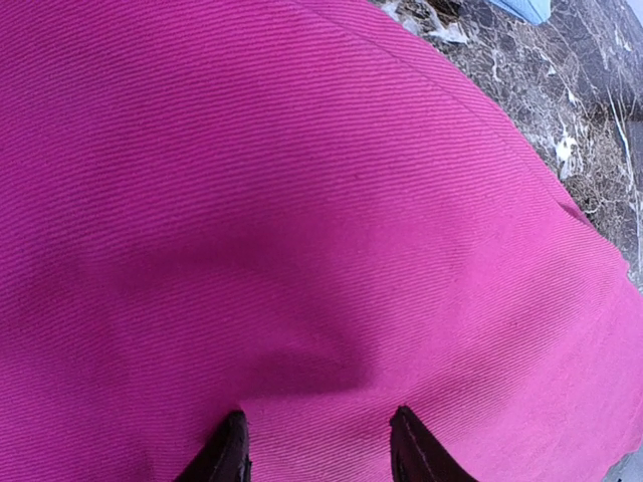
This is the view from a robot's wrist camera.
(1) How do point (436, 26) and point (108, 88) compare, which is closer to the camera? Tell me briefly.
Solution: Point (108, 88).
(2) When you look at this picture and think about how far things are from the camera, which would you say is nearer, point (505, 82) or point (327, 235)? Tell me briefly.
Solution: I'd say point (327, 235).
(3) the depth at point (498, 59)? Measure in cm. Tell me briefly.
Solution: Somewhere near 11.8 centimeters.
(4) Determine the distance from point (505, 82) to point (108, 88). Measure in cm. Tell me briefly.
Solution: That's roughly 14.5 centimeters.
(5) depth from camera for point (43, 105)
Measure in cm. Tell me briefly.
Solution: Its depth is about 6.1 centimeters.
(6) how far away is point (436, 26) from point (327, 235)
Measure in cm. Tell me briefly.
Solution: approx 9.1 centimeters
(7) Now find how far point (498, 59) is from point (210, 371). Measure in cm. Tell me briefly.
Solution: Around 15.8 centimeters.
